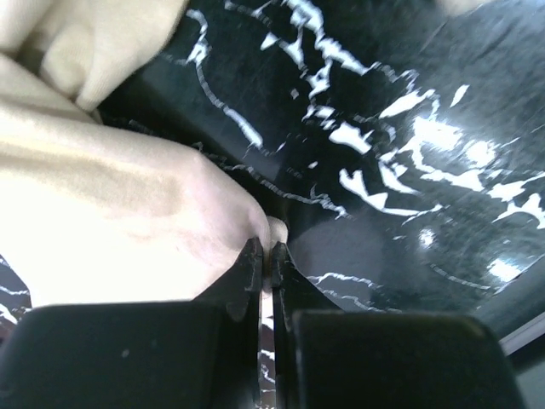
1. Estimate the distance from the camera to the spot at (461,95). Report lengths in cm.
About 10.2 cm.
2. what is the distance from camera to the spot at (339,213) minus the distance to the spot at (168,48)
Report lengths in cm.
About 2.2 cm further away.
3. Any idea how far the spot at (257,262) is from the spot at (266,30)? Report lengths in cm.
The distance is about 7.7 cm.
